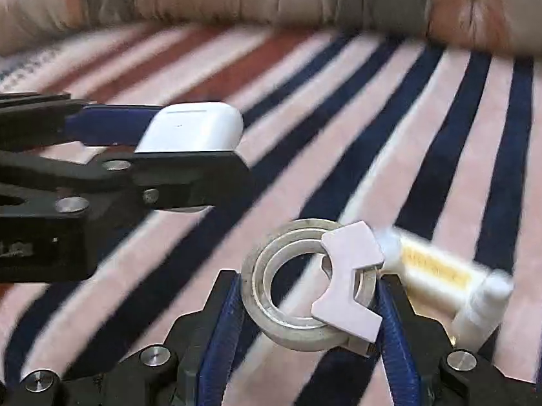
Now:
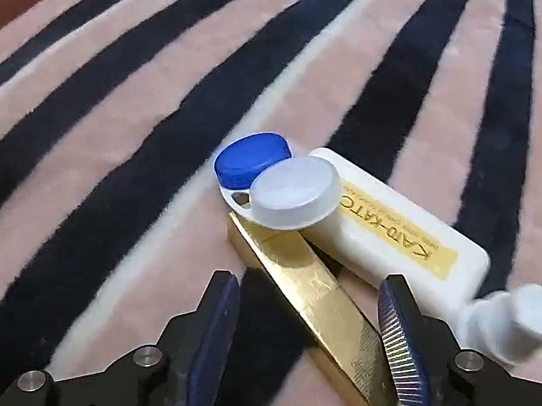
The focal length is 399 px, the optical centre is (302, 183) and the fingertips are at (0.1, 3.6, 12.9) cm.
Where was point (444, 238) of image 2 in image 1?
[465, 267]
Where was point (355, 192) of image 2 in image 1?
[411, 249]
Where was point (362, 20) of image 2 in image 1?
[405, 139]
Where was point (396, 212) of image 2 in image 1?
[436, 257]
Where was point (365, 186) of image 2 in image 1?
[417, 245]
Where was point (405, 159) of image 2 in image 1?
[440, 229]
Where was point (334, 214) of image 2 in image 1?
[401, 262]
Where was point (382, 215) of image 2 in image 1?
[427, 260]
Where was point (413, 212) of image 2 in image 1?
[446, 256]
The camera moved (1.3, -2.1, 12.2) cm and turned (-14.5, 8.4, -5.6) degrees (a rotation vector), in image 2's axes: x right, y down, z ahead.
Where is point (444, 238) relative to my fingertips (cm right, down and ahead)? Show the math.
In image 1: (465, 267)
Lens distortion: too large to triangulate
Depth ≈ 13.9 cm
Right of the camera ≈ 5.2 cm
Down from the camera ≈ 2.0 cm
Offset = (right, down, depth) − fingertips = (5.2, 2.0, 13.9) − (0.1, 3.6, 12.9) = (5.1, -1.6, 1.0) cm
Between the fingers? no
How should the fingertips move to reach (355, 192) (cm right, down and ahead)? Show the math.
In image 1: (411, 249)
Lens distortion: too large to triangulate
Depth ≈ 14.9 cm
Right of the camera = (x − centre x) × depth / focal length = (355 − 302) × 14.9 / 399 = 2.0 cm
Down from the camera = (y − centre y) × depth / focal length = (192 − 183) × 14.9 / 399 = 0.3 cm
Offset = (right, down, depth) − fingertips = (2.0, 0.3, 14.9) − (0.1, 3.6, 12.9) = (1.9, -3.3, 2.0) cm
Between the fingers? no
